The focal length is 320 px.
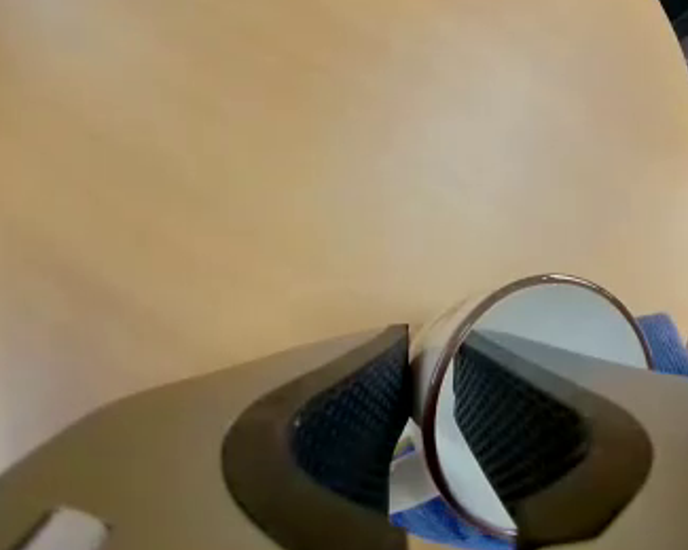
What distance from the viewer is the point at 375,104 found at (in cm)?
16.7

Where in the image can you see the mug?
(578, 322)

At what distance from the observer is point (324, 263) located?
17.0 cm

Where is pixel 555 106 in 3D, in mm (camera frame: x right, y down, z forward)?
(159, -122, 182)

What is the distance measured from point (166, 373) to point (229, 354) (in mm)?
35

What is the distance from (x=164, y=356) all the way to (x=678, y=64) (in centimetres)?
59.8

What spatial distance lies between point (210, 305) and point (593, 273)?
0.248 m

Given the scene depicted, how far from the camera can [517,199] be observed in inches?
7.16

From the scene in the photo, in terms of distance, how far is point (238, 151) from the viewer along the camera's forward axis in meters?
0.161

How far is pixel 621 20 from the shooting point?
189mm

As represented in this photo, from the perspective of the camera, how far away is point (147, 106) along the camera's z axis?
153mm

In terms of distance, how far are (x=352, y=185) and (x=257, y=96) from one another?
0.073 m

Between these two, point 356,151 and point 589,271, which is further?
point 589,271

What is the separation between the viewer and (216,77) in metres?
0.156

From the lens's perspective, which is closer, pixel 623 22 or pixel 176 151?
pixel 176 151

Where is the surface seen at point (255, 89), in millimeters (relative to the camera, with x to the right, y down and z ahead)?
(-54, -98, 159)

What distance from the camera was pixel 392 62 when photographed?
166mm
